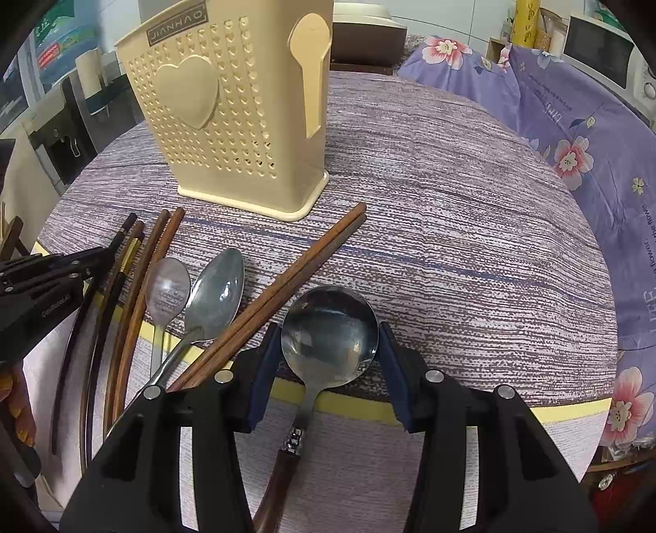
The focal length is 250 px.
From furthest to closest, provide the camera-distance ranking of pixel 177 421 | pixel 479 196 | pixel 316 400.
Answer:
pixel 479 196 > pixel 316 400 > pixel 177 421

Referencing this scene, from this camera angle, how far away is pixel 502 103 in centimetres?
49.2

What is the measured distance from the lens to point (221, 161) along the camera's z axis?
14.7 cm

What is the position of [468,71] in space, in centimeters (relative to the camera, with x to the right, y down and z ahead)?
(36.3, -50.4, 43.6)

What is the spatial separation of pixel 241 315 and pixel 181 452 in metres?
0.087

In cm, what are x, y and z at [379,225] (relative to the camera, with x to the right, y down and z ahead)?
(3.5, -2.7, 17.0)

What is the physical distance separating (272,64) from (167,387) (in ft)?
0.562

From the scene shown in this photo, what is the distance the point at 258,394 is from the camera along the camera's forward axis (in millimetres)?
75

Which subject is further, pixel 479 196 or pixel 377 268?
pixel 479 196

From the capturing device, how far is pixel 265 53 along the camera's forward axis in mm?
78

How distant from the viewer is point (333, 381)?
10.5cm

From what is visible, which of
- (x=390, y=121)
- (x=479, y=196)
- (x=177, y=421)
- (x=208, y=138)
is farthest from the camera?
(x=390, y=121)

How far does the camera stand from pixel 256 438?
0.316 ft

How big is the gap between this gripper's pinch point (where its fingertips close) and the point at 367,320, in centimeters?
2.9

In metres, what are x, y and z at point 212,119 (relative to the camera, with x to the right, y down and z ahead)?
(-0.068, -0.085, 0.119)

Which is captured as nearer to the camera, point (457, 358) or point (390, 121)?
point (457, 358)

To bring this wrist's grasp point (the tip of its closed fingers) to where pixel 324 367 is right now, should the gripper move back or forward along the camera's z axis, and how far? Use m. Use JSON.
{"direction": "back", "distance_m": 0.028}

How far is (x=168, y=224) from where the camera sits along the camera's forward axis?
6.58 inches

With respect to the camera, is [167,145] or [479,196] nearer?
[167,145]

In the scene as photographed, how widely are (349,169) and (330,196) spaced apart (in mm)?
37

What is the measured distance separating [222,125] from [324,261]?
0.103 m

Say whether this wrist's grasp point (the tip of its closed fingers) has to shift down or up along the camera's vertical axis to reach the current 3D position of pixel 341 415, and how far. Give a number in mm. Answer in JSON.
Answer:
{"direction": "down", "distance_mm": 35}

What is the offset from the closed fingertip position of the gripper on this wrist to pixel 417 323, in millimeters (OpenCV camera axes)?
(48, -4, 0)

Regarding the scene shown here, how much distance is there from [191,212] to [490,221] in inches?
9.59

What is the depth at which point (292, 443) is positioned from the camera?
9.4 cm

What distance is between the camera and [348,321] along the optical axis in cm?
10.5

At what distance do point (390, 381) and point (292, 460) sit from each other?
6.1cm
